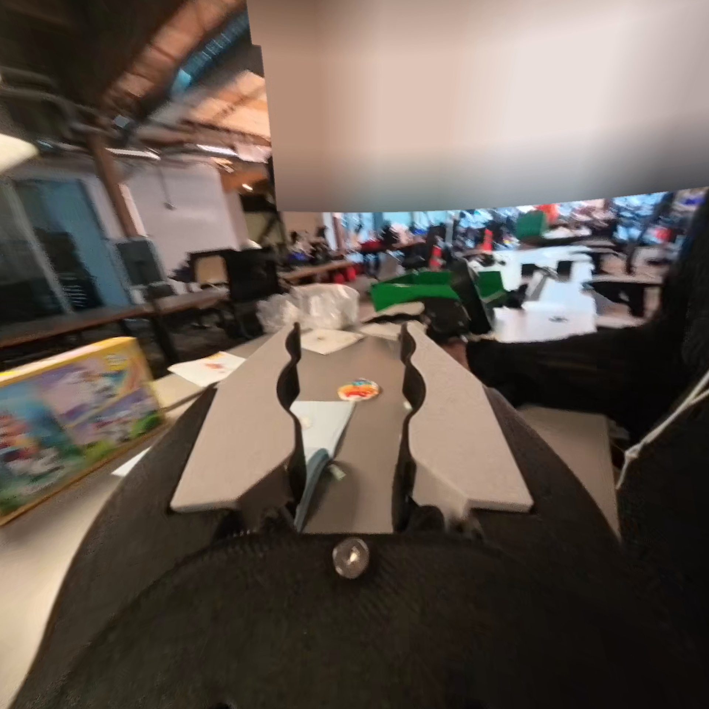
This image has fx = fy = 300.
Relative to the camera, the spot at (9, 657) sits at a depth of 0.200m.
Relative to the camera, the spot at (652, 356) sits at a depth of 0.340m.
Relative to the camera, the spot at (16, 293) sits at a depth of 2.299m.
